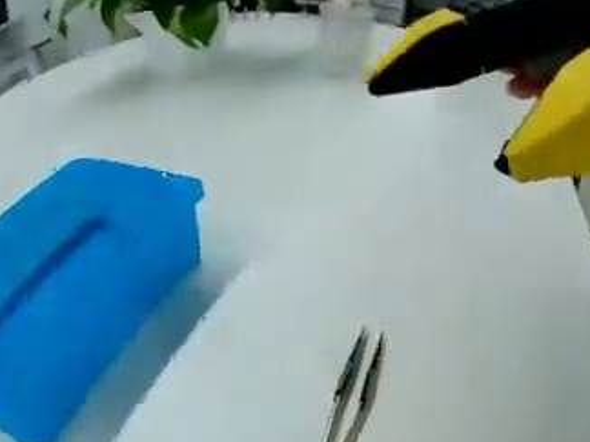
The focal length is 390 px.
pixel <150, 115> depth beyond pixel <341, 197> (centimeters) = 14.4
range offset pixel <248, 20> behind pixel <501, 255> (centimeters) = 92.5
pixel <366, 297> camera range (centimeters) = 21.8
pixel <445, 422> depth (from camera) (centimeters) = 15.5
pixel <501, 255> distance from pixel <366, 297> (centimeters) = 12.2
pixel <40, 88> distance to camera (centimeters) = 66.3
